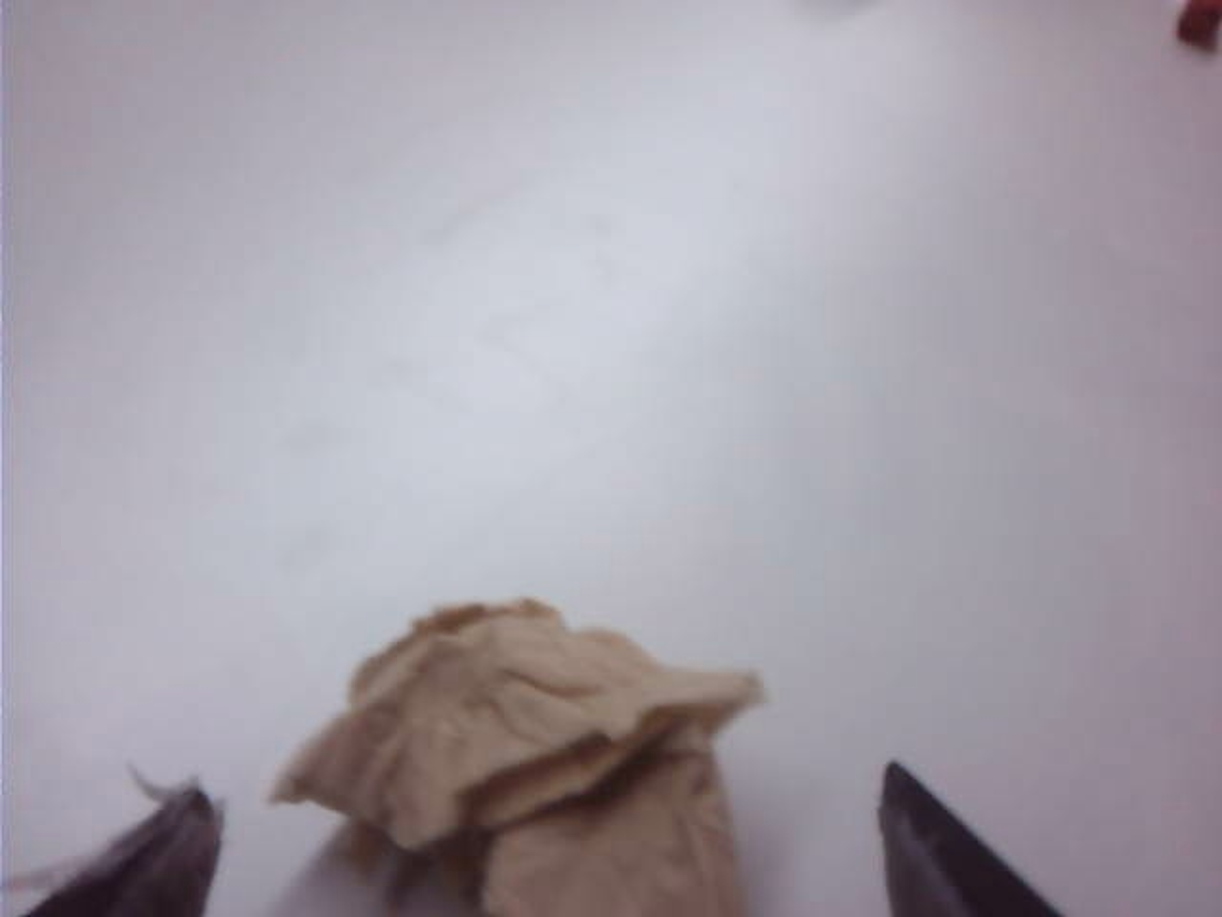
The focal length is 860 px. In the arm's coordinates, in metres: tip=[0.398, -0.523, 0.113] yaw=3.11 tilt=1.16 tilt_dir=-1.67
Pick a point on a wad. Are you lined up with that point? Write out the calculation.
Wad: at (535, 736)
Spot straight below the gripper: (519, 864)
Gap right in the image ≈ -0.001 m
Gap up in the image ≈ 0.016 m
Image right, in the arm's axes = (cos(yaw), sin(yaw)) = (cos(3.11), sin(3.11)) = (-1.000, 0.032)
Image up, in the arm's axes = (-sin(yaw), cos(yaw)) = (-0.032, -1.000)
Move = gap right × image right + gap up × image up = -0.001 × (-1.000, 0.032) + 0.016 × (-0.032, -1.000) = (0.000, -0.016) m
New position = tip + move = (0.398, -0.523) + (0.000, -0.016) = (0.398, -0.539) m
Distance to move = √(0.000² + (-0.016)²) = 0.016 m
Lined up (within 0.02 m)? 0.016 < 0.02, so yes
